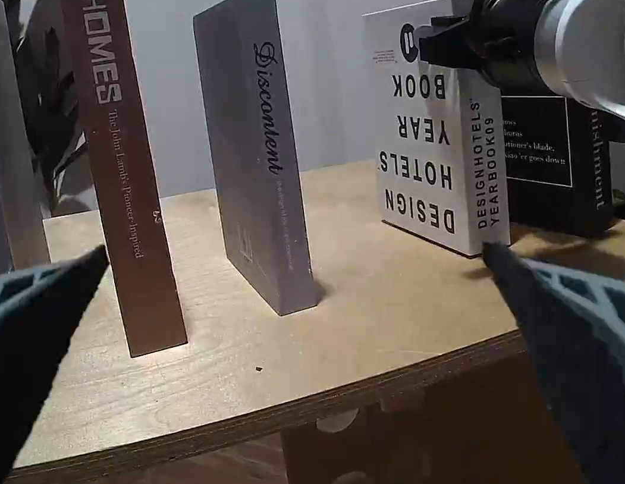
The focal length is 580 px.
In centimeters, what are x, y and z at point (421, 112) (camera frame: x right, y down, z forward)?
(9.8, -11.1, 50.9)

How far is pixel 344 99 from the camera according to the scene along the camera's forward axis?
1.87 m

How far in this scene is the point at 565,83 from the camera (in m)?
0.34

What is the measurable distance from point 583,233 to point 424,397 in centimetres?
31.9

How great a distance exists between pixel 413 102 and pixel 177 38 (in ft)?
4.94

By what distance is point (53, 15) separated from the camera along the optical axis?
1509 mm

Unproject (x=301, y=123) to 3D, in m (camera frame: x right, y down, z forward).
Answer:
(-0.042, -0.399, 2.008)

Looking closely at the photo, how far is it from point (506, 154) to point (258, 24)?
0.29 m

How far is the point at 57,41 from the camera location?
4.982 feet

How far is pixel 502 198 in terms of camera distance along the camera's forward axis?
1.653ft

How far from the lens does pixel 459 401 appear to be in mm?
749

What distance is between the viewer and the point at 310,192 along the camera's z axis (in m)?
0.80

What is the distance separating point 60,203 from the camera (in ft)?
5.40

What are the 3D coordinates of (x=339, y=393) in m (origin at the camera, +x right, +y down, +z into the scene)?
(0.016, 0.090, 0.357)

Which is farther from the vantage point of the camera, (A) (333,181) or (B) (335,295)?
(A) (333,181)

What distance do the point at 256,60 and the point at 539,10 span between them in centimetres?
19.6

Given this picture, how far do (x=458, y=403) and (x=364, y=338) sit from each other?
1.311 feet

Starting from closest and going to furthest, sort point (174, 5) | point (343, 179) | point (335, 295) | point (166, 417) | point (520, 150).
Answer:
point (166, 417), point (335, 295), point (520, 150), point (343, 179), point (174, 5)

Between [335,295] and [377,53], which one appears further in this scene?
[377,53]

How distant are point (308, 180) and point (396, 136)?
0.32 m

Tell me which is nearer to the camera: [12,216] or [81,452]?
[81,452]

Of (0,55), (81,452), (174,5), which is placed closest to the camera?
(81,452)

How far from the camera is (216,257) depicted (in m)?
0.60
